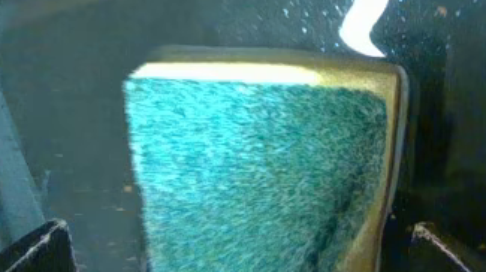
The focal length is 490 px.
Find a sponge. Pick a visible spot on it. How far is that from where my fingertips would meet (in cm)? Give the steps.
Where the fingertips would meet: at (236, 249), depth ≈ 9.5 cm
Sponge: at (257, 177), depth ≈ 9.7 cm
Ahead = object depth - fingertip depth = 9.7 - 9.5 = 0.2 cm
Right of the fingertips ≈ 0.4 cm
Down from the fingertips ≈ -1.4 cm
Total distance = sqrt(ahead^2 + right^2 + down^2) = sqrt(0.2^2 + 0.4^2 + (-1.4)^2) = 1.5 cm
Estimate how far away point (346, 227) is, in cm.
9.5
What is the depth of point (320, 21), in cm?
11.8
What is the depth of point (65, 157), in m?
0.14
